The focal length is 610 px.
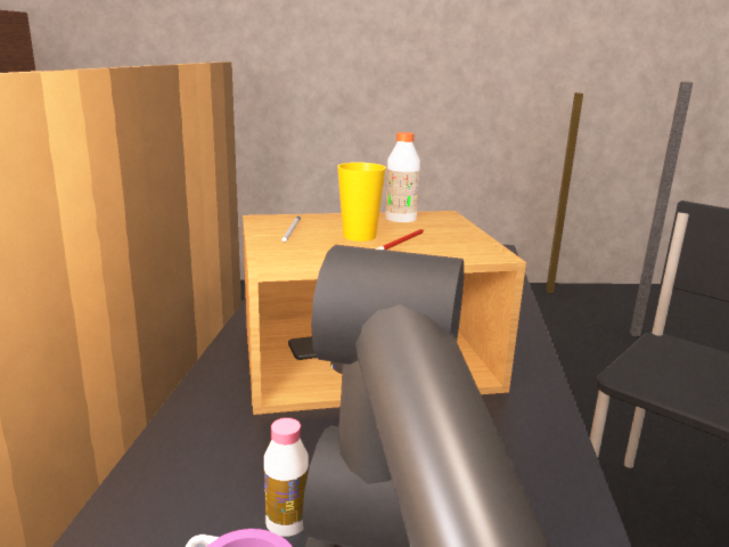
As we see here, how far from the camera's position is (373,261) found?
51.4cm

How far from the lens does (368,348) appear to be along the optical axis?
1.570 ft

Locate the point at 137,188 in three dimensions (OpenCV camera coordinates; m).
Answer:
(-0.428, -0.160, 1.155)

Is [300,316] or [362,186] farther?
[300,316]

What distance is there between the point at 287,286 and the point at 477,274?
1.155 ft

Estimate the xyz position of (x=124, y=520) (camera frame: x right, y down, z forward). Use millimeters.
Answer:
(-266, 274, 679)

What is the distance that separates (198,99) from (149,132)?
270 mm

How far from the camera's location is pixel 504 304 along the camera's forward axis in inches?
36.97

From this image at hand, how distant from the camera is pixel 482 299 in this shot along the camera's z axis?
1021mm

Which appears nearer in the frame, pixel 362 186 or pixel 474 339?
pixel 362 186

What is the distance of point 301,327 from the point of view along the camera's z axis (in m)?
1.13

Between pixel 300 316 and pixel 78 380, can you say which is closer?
pixel 78 380

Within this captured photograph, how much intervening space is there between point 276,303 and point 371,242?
282 millimetres

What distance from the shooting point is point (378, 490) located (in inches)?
21.06

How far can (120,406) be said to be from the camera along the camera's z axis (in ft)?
3.77

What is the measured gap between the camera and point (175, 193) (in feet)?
4.37

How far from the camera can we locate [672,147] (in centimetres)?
253.5

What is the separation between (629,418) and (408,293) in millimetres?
1991

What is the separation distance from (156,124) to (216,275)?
1.692 ft

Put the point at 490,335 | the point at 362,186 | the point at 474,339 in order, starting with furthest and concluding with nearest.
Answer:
the point at 474,339
the point at 490,335
the point at 362,186

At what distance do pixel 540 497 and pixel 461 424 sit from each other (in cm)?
40.4

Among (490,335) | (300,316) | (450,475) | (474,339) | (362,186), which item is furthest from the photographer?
(300,316)

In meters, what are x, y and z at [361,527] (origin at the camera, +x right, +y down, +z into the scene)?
(-0.002, 0.222, 0.535)
